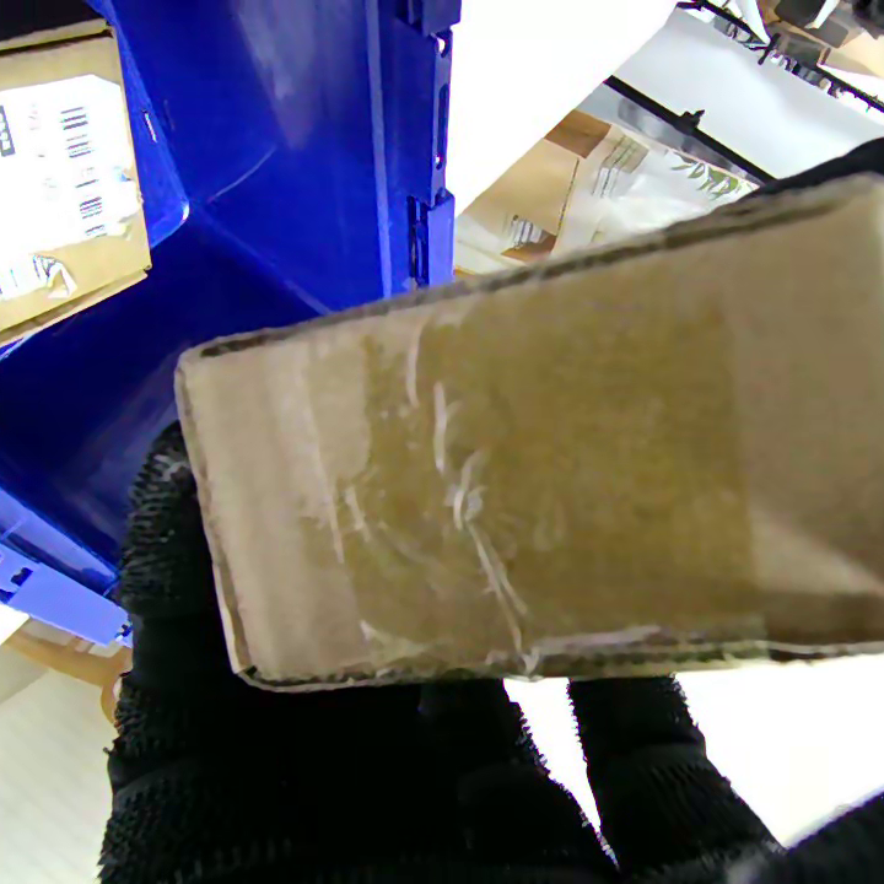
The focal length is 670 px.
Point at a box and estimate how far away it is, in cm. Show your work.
Location: (561, 468)
Opposite edges: (532, 265), (593, 674)
Apparent size = sqrt((593 - 532)**2 + (674 - 265)**2) = 414 px
Actual size ~ 4.7 cm
Distance = focal length * actual size / apparent size = 670 * 4.7 / 414 = 7.6 cm
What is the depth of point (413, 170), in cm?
25.7
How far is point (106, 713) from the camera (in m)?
0.573
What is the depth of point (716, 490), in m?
0.071
